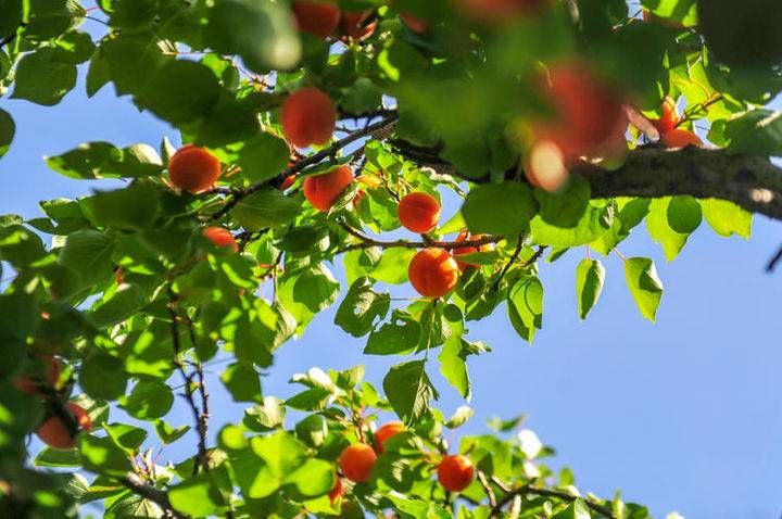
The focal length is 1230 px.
Operator: Now determine: the red-blushed apricot near x=580, y=111 or the twig near x=303, y=164, which is farther from the camera?
Robot: the twig
Operator: In the real world, how wide is the red-blushed apricot near x=580, y=111 (inches)?
Robot: 1.9 in
Operator: Measure the width of the twig near x=303, y=164 from the image. Report lengths in inches.
Robot: 0.3 in
